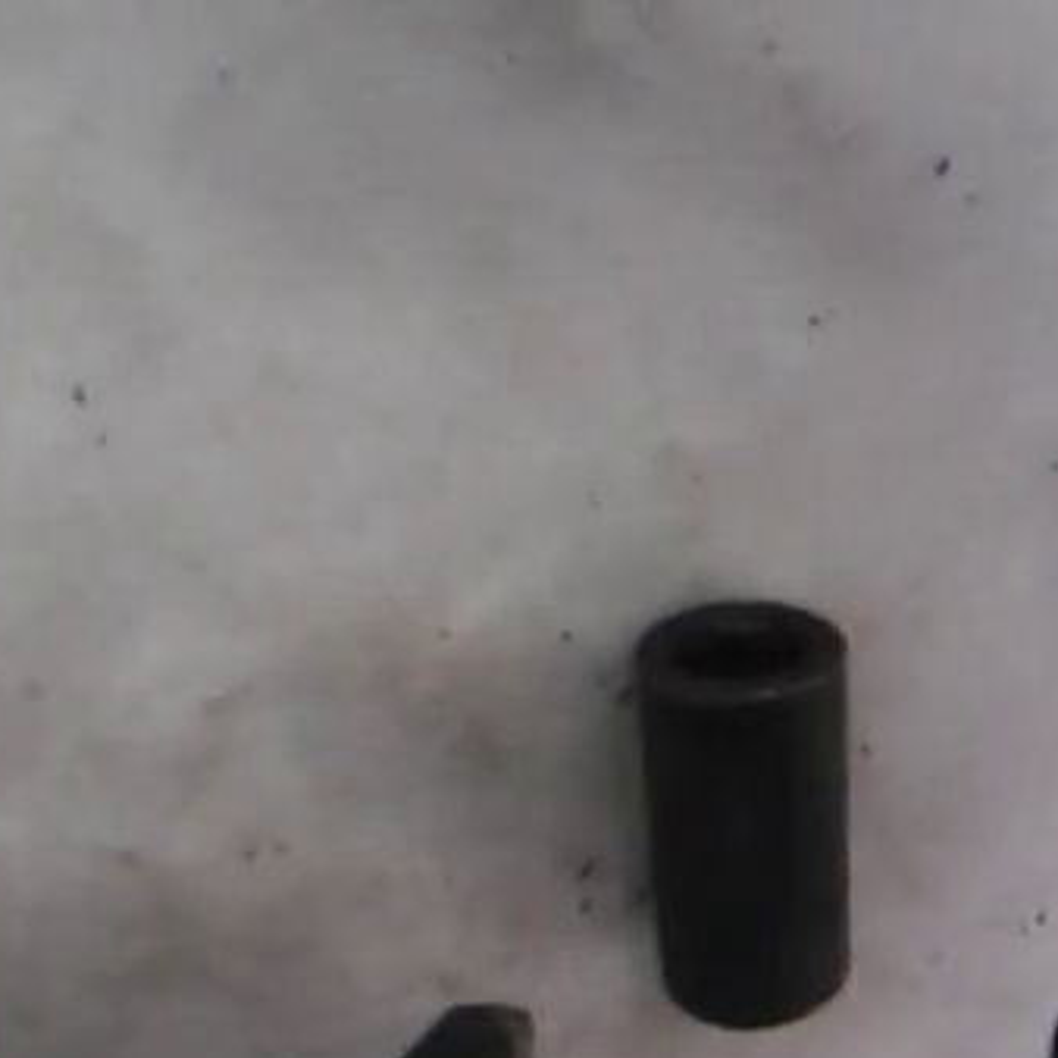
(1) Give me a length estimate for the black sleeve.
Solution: Roughly 4.0 cm.
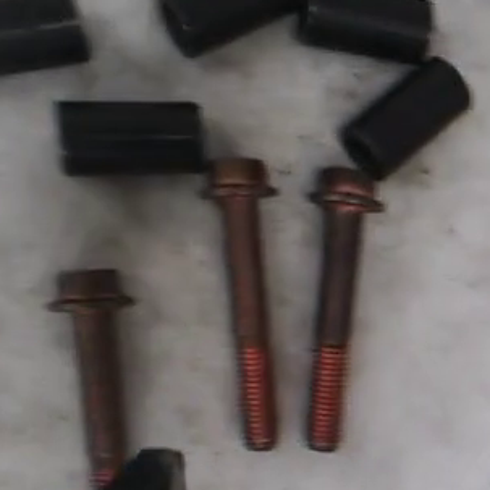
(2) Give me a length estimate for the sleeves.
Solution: Roughly 3.3 cm.
